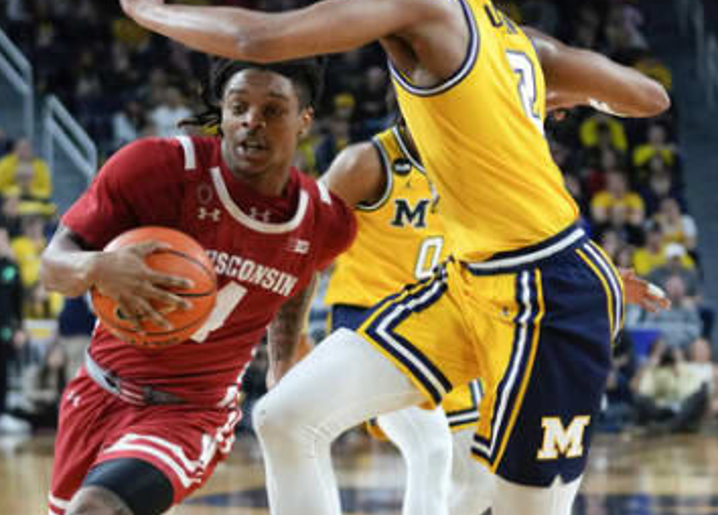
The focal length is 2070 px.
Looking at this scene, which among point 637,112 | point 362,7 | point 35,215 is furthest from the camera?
point 35,215

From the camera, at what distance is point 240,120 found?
204 inches

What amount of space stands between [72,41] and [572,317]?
20781 millimetres

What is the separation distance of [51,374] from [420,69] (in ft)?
47.0

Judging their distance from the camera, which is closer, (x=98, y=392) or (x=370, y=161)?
(x=98, y=392)

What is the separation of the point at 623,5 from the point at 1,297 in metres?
9.98

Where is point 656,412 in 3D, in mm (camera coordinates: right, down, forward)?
(2650, 1384, 18469)

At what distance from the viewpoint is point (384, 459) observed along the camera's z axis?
15.5 meters

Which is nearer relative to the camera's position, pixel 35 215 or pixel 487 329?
pixel 487 329

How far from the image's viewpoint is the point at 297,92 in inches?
205

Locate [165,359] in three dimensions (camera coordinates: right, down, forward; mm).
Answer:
(-497, 263, 5294)

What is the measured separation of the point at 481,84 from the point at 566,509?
1.04 m

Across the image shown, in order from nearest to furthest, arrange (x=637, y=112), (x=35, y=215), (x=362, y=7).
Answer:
(x=362, y=7), (x=637, y=112), (x=35, y=215)

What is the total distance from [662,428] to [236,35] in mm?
14369

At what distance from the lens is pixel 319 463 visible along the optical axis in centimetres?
517

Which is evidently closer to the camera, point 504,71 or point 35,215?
point 504,71

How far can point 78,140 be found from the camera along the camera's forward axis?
74.7ft

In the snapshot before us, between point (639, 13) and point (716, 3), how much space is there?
1.67m

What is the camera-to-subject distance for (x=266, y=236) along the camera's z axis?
5315 mm

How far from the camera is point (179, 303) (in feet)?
15.7

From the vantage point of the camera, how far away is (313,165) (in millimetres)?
20515

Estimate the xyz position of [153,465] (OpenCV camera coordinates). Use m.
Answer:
(-0.50, 0.50, 4.99)

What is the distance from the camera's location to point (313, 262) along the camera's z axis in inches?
214
